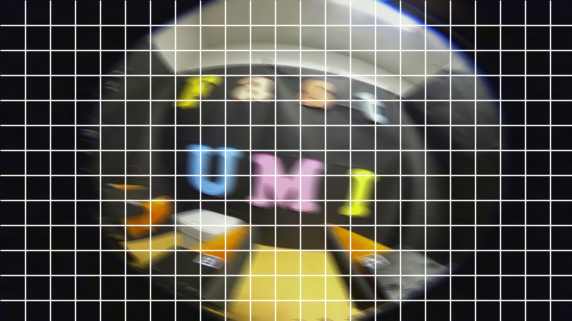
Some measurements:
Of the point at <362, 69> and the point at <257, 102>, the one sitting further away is the point at <362, 69>.
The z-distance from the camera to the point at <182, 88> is 0.699 m.
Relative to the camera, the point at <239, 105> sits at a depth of 0.741 m.
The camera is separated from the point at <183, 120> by 0.669 m.
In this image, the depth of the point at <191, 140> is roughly 0.666 m.
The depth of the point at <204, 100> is 0.698 m.
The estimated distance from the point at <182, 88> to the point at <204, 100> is 0.334 m.
